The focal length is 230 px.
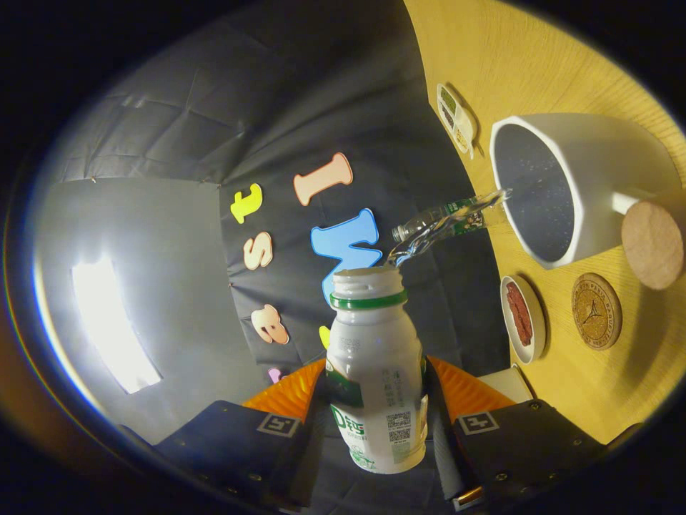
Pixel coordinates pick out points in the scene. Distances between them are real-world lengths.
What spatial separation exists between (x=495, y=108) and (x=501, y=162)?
23.5 centimetres

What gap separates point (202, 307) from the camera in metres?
1.275

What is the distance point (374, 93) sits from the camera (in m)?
0.730

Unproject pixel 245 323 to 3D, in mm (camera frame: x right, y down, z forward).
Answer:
(-574, 420, 1220)

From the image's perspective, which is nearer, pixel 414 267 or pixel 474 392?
pixel 474 392

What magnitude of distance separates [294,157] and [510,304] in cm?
106.7

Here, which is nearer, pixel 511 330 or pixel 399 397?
pixel 399 397

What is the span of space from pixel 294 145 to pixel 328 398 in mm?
1131

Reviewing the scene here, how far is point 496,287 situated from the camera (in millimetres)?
588

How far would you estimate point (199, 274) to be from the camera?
131.4 cm

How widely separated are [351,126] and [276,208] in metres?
0.544

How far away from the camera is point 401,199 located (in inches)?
30.23

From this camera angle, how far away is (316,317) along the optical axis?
94.6 centimetres

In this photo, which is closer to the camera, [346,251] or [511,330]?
[511,330]

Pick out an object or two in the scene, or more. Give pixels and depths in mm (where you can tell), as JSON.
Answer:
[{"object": "small white dish", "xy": [523, 318], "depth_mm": 288}, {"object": "small flat packet", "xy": [456, 118], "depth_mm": 362}, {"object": "round cork coaster", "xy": [596, 310]}, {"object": "cup", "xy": [604, 179]}, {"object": "wooden table", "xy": [562, 64]}, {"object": "bottle", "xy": [376, 372], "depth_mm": 92}]

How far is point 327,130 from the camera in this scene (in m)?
0.879

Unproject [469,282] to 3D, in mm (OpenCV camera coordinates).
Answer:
(381, 87, 632)

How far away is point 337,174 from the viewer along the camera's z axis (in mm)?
896
